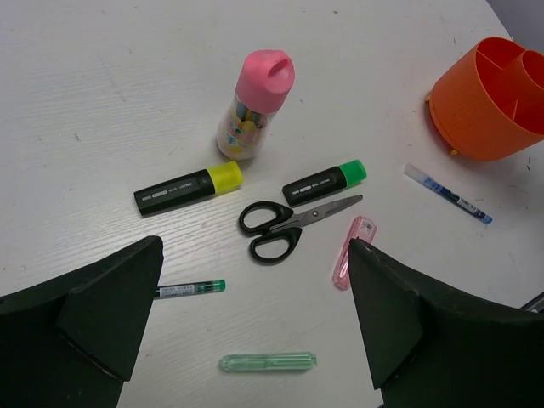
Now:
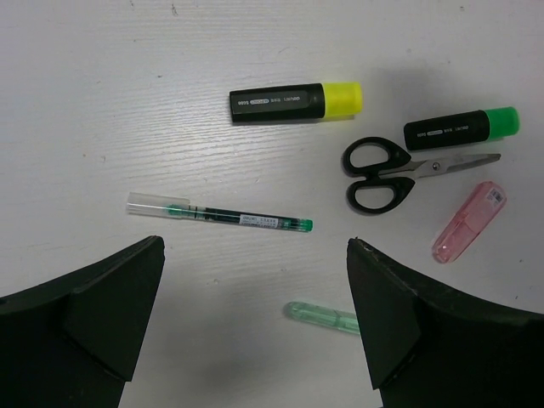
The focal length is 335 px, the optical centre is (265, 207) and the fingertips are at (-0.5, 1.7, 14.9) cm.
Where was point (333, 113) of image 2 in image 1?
[222, 188]
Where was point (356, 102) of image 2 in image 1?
[238, 176]
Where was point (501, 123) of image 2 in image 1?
[352, 172]
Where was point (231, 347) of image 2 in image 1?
out of view
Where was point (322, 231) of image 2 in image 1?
[235, 287]
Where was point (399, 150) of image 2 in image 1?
[282, 207]
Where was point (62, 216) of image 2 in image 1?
out of view
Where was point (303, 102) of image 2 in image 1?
[195, 186]
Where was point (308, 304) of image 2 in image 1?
[237, 355]
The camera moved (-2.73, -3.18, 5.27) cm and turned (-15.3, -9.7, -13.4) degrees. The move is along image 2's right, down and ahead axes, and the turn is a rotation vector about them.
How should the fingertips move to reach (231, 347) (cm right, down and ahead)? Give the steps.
Match in image 1: out of view, so can't triangulate
Estimated depth ≈ 26.1 cm
Right of the camera = (x − centre x) × depth / focal length = (231 − 265) × 26.1 / 335 = -2.6 cm
Down from the camera = (y − centre y) × depth / focal length = (347 − 207) × 26.1 / 335 = 10.9 cm
From the fingertips = (right, down, depth) − fingertips = (-2.6, 10.9, 26.1) − (-0.5, 1.7, 14.9) = (-2.1, 9.2, 11.2) cm
Between the fingers? no
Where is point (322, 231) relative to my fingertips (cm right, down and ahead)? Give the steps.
Match in image 1: (235, 287)
Lens distortion: small
With the camera's turn undone = (235, 287) rotated by (15.3, 9.7, 13.4) degrees = (285, 194)
Disparity in x = 285 − 322 = -37 px
Pixels from centre = 285 − 265 = 20 px
Depth = (focal length × move right − pixels from centre × move ahead) / disparity = (335 × (-2.73) − 20 × 5.27) / (-37) = (-914.55 − 105.4) / (-37) = -1019.95 / (-37) = 27.6 cm
Right of the camera = (x − centre x) × depth / focal length = (322 − 265) × 27.6 / 335 = 4.7 cm
Down from the camera = (y − centre y) × depth / focal length = (231 − 207) × 27.6 / 335 = 2.0 cm
From the fingertips = (right, down, depth) − fingertips = (4.7, 2.0, 27.6) − (-0.5, 1.7, 14.9) = (5.2, 0.3, 12.7) cm
Between the fingers? no
